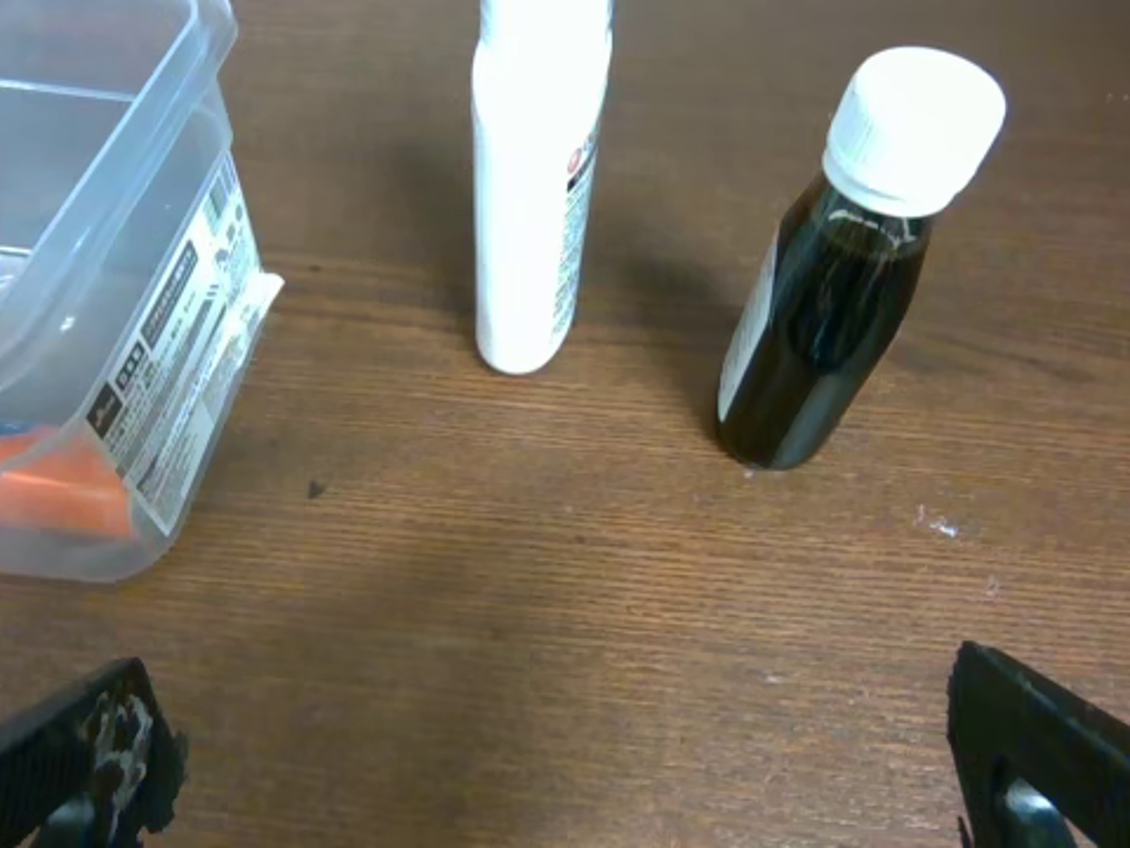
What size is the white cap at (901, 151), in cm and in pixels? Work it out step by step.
Physical size ≈ 3.4 cm
Endpoints: (873, 208), (950, 55)
Size in pixels = √((950 - 873)² + (208 - 55)²) = 171 px
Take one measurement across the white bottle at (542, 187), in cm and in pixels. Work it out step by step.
Physical size ≈ 2.9 cm
Endpoints: (476, 187), (592, 187)
Size in pixels = 592 - 476 = 116 px
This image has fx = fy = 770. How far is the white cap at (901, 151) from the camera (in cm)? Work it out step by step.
Depth = focal length × physical size / size in pixels = 770 × 3.4 / 171 = 15.3 cm
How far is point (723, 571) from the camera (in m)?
0.213
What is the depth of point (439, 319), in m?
0.262
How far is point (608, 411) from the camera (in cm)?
24.2
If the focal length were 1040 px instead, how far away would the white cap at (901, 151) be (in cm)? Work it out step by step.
Depth = focal length × physical size / size in pixels = 1040 × 3.4 / 171 = 20.7 cm
